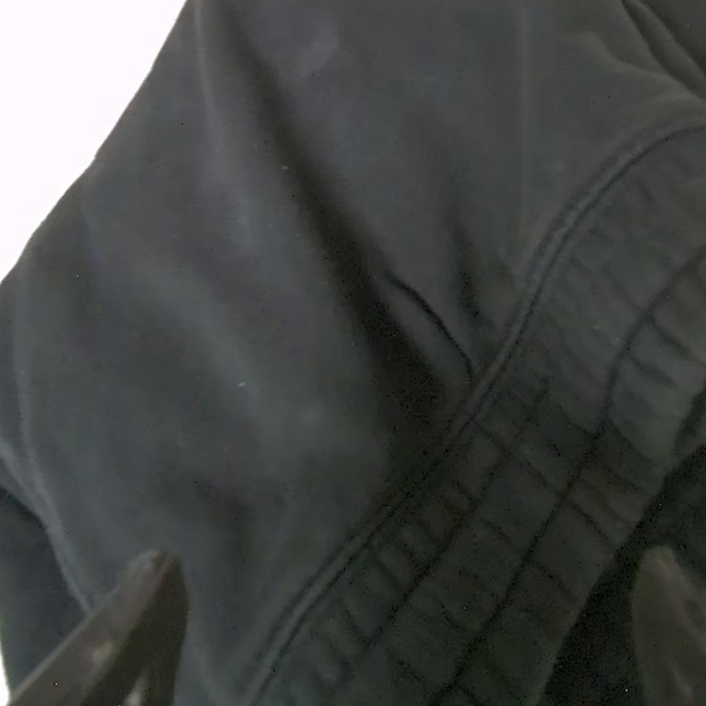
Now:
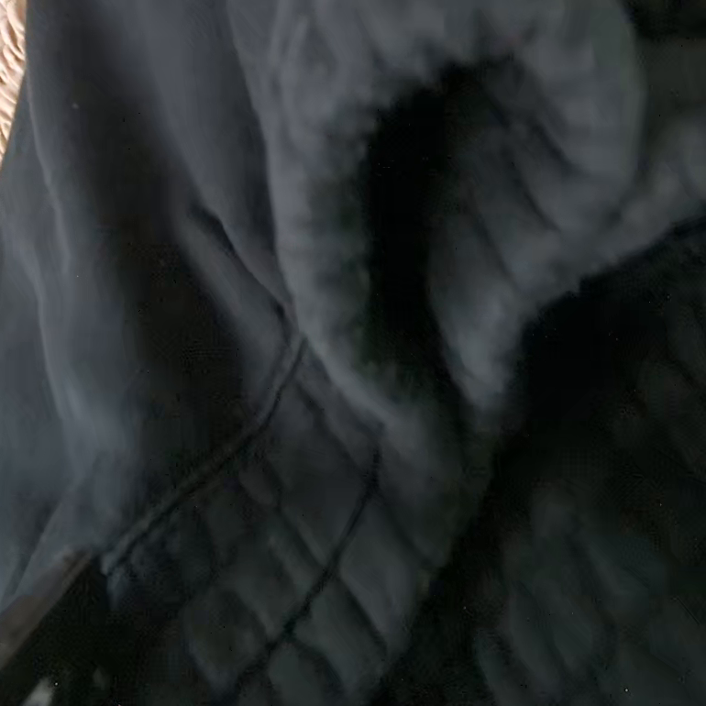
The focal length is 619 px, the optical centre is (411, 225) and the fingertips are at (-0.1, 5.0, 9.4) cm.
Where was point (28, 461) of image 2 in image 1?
[197, 459]
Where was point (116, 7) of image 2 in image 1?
[297, 85]
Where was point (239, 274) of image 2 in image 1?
[442, 339]
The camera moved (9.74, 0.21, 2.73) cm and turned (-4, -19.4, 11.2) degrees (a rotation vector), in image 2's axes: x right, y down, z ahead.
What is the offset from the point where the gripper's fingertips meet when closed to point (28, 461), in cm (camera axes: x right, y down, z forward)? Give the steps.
Match in image 1: (197, 459)
Lens distortion: small
Corrected for the turn = (197, 459) rotated by (4, 19.4, -11.2) degrees = (457, 416)
Shift in x = 457 − 28 = 429 px
Pixels from centre = 457 − 411 = 46 px
Depth = (focal length × move right − pixels from centre × move ahead) / shift = (619 × 9.74 − 46 × 2.73) / 429 = (6029.06 − 125.58) / 429 = 5903.48 / 429 = 13.8 cm
Right of the camera ≈ -8.6 cm
Down from the camera ≈ 5.0 cm
From the fingertips = (right, down, depth) − fingertips = (-8.6, 5.0, 13.8) − (-0.1, 5.0, 9.4) = (-8.5, 0.0, 4.4) cm
Between the fingers? no
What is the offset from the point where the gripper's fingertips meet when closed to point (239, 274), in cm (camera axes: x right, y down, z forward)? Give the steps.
Match in image 1: (442, 339)
Lens distortion: small
Corrected for the turn = (442, 339) rotated by (4, 19.4, -11.2) degrees = (681, 272)
Shift in x = 681 − 239 = 442 px
Pixels from centre = 681 − 411 = 270 px
Depth = (focal length × move right − pixels from centre × move ahead) / shift = (619 × 9.74 − 270 × 2.73) / 442 = (6029.06 − 737.1) / 442 = 5291.96 / 442 = 12.0 cm
Right of the camera = (x − centre x) × depth / focal length = (239 − 411) × 12.0 / 619 = -3.3 cm
Down from the camera = (y − centre y) × depth / focal length = (274 − 225) × 12.0 / 619 = 0.9 cm
From the fingertips = (right, down, depth) − fingertips = (-3.3, 0.9, 12.0) − (-0.1, 5.0, 9.4) = (-3.2, -4.1, 2.6) cm
Between the fingers? no
